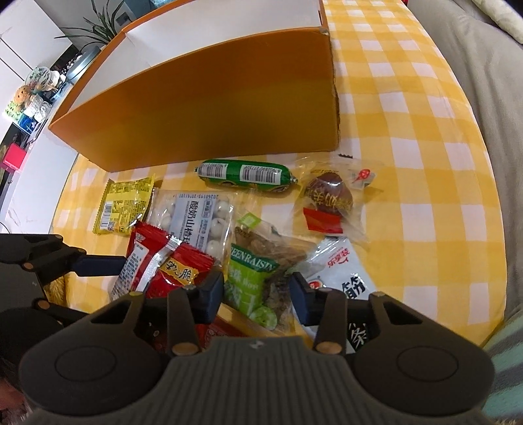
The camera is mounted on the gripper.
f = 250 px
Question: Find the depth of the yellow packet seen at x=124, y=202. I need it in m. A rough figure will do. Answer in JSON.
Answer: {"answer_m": 0.23}

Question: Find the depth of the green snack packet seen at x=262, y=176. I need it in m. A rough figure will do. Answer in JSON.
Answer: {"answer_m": 0.18}

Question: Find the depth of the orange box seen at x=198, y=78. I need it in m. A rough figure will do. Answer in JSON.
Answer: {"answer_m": 0.14}

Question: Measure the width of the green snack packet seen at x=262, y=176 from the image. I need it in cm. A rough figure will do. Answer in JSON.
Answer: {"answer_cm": 2}

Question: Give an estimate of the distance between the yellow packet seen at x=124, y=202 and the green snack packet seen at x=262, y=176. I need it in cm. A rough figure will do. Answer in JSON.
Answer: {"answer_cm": 15}

